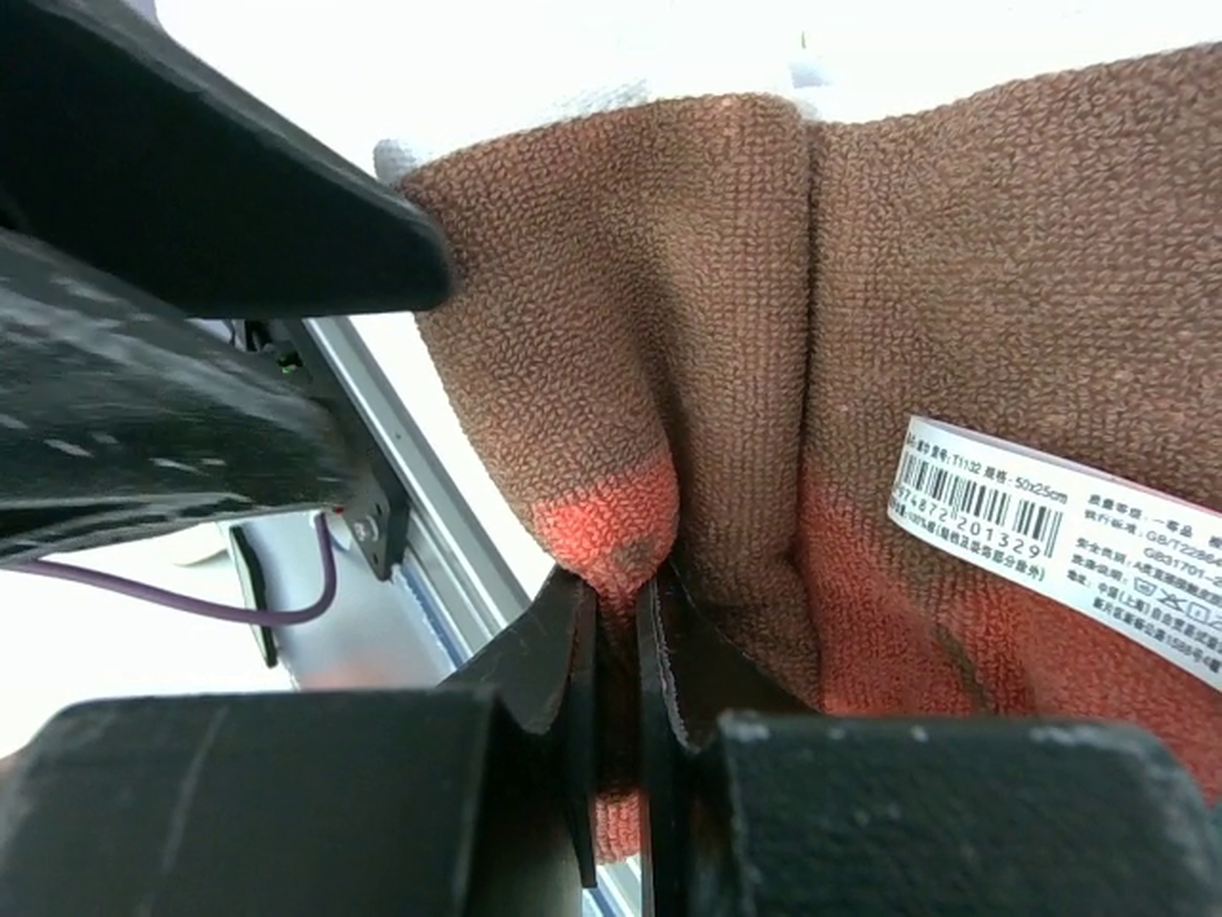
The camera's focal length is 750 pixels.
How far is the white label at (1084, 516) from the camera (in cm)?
8.8
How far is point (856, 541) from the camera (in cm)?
12.4
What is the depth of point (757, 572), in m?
0.134
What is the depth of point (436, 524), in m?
0.318
